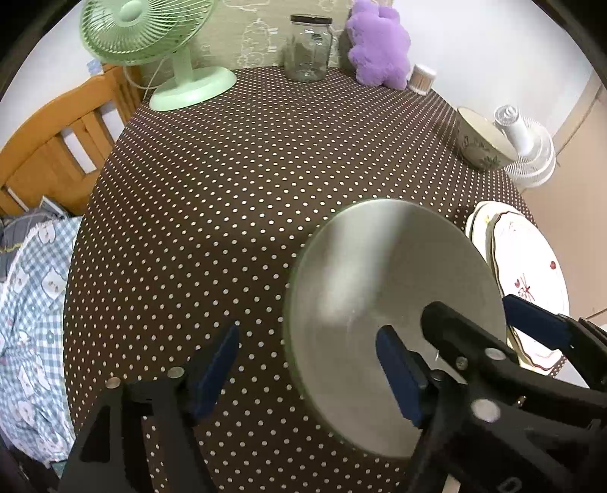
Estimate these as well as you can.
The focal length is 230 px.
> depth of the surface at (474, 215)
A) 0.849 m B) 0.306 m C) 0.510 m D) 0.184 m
D) 0.184 m
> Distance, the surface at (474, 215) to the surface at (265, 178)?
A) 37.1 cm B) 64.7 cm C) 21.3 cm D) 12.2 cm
C) 21.3 cm
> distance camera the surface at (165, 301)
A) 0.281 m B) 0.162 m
B) 0.162 m
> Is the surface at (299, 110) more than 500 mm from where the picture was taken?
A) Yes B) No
B) No
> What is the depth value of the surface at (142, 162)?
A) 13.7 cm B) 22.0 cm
B) 22.0 cm
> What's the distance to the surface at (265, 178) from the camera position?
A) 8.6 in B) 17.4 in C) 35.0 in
A) 8.6 in
